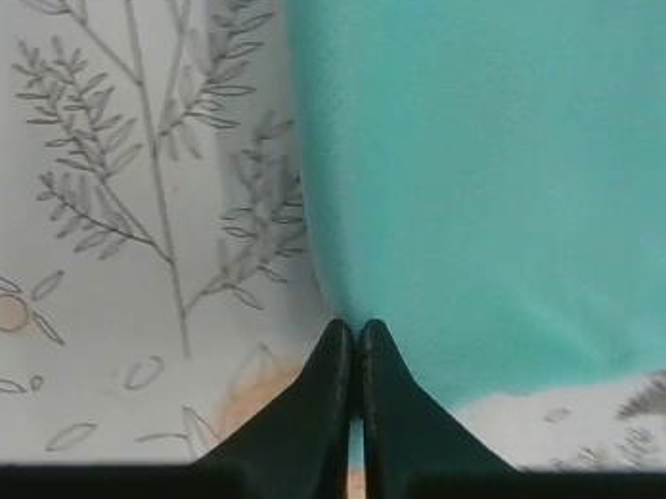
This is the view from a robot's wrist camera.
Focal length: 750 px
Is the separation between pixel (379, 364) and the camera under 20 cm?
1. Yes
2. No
1
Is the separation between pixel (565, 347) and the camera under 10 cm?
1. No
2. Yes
1
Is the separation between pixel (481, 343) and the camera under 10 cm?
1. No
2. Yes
1
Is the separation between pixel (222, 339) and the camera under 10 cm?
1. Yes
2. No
2
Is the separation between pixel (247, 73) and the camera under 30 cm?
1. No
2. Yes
2
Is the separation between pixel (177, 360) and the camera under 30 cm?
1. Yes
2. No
1
